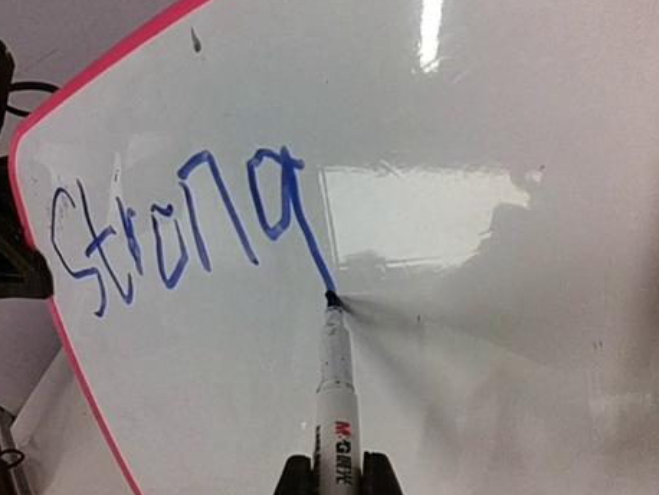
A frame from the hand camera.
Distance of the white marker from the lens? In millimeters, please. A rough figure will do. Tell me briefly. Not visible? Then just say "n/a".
Looking through the camera, the white marker is about 94 millimeters away.
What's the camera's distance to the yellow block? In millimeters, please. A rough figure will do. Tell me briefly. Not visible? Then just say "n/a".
n/a
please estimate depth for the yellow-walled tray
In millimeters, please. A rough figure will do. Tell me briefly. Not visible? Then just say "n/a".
n/a
